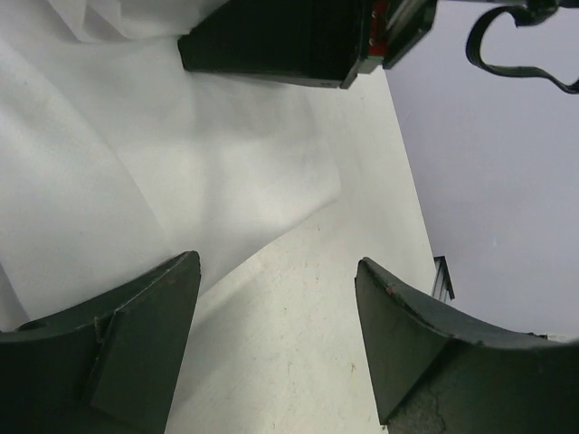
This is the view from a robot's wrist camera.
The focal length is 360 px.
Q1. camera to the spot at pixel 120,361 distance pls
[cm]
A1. 8.3

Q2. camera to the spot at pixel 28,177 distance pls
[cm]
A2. 11.1

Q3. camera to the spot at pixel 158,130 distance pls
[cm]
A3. 16.0

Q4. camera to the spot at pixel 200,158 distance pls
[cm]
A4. 17.8

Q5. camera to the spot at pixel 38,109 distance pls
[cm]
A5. 11.8

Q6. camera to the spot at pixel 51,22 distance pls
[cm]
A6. 12.7

